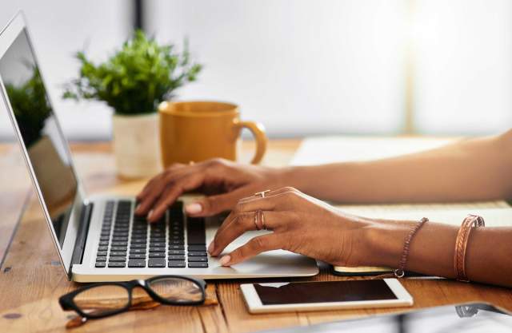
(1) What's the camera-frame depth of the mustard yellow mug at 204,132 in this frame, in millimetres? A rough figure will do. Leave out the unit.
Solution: 1267
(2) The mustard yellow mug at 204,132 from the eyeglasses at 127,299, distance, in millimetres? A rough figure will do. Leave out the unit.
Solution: 360
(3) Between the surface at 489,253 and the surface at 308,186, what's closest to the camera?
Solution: surface at 489,253
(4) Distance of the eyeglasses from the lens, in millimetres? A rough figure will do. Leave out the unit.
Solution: 942
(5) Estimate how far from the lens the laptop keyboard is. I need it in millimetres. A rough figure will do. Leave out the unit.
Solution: 1079
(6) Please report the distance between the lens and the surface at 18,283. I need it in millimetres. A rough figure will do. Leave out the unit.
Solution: 1016
